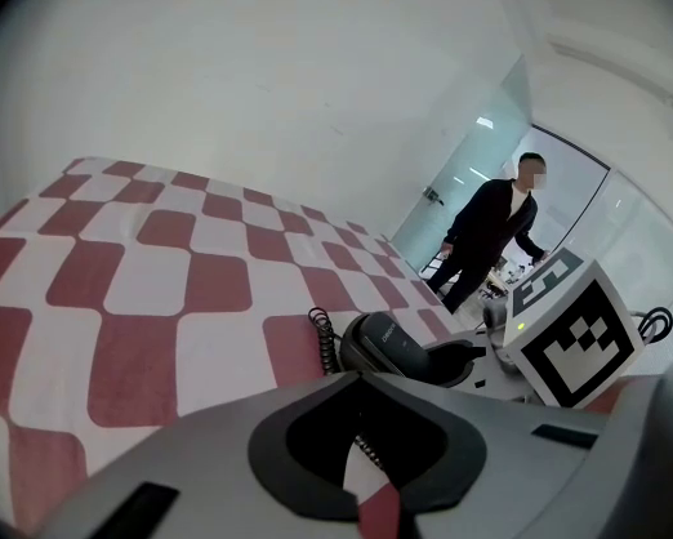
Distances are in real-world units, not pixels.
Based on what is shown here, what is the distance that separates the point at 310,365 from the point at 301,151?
0.97m

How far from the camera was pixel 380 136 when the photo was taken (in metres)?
0.94

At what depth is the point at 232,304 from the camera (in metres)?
0.18

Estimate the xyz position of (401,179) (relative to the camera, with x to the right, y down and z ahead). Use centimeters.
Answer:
(42.2, -60.2, 118.8)

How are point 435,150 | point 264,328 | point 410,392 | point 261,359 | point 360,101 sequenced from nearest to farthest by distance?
point 410,392 → point 261,359 → point 264,328 → point 360,101 → point 435,150

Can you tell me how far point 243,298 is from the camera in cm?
19.0

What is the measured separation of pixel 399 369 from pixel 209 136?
3.256 feet

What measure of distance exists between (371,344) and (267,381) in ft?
0.29

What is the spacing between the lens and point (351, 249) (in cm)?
41.4

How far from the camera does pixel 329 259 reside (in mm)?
335

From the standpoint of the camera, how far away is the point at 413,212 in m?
1.39

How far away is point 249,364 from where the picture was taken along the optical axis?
0.14 meters

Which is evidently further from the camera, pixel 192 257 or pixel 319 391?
pixel 192 257

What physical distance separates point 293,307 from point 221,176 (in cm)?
87.5

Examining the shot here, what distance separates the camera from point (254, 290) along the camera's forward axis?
0.674 ft

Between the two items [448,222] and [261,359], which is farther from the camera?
[448,222]

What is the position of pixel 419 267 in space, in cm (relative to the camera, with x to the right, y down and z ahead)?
(90.3, -2.4, 200.3)

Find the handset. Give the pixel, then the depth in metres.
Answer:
(391,343), 0.150 metres
